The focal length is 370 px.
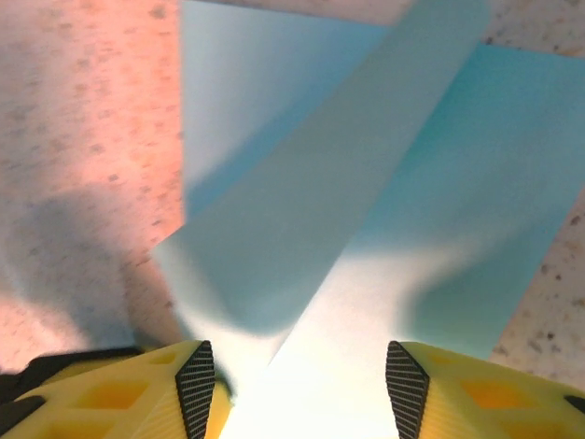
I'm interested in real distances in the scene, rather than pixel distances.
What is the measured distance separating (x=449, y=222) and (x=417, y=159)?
16 millimetres

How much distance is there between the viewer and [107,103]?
0.375 ft

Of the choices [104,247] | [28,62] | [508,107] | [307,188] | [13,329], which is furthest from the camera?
[13,329]

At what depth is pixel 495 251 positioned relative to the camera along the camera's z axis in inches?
3.15

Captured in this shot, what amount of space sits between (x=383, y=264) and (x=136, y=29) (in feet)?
0.300

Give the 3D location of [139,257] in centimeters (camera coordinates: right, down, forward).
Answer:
(-5.8, 1.4, 13.8)

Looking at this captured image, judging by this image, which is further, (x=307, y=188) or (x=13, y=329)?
(x=13, y=329)

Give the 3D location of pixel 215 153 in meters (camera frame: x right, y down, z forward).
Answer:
(-0.022, -0.019, 0.104)

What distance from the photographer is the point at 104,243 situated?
0.475ft

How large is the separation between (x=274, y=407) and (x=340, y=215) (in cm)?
8.8

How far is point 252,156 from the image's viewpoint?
98 mm

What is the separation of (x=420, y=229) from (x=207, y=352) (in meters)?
0.059

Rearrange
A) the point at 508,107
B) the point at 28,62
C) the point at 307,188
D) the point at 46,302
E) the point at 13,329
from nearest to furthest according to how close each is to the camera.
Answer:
1. the point at 508,107
2. the point at 307,188
3. the point at 28,62
4. the point at 46,302
5. the point at 13,329

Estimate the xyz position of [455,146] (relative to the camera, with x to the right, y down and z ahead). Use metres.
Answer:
(0.034, -0.015, 0.075)

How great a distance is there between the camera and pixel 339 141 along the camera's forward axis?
8.5cm

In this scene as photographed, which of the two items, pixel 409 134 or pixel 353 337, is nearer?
pixel 409 134

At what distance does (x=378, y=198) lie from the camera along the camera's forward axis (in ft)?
0.285

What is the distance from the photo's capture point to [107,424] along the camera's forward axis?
56 millimetres

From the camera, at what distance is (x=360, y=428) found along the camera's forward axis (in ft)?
0.399

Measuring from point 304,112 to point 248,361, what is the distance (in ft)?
0.305

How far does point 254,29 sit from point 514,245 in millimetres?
76

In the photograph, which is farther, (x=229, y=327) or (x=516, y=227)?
(x=229, y=327)

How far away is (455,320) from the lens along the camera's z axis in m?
0.091
